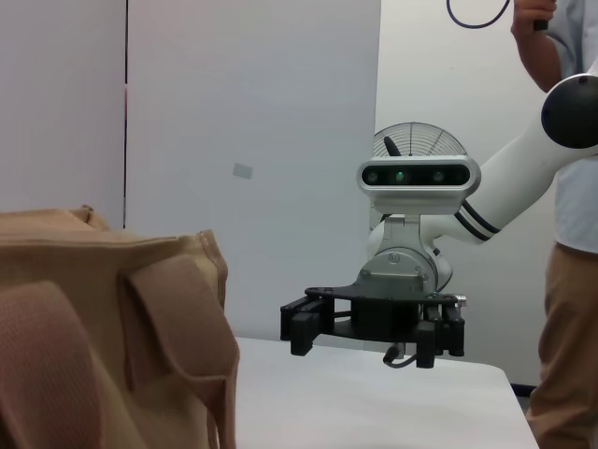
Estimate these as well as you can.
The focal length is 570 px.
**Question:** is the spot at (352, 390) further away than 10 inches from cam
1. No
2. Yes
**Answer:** 2

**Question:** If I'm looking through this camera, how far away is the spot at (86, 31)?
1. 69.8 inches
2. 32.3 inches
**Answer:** 2

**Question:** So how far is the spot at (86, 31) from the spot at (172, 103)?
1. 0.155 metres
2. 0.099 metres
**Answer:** 1

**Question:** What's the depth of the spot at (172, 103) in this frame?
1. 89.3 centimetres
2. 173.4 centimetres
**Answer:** 1

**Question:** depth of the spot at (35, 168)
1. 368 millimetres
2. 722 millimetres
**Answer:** 2

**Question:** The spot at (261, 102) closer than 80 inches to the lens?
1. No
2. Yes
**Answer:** 2

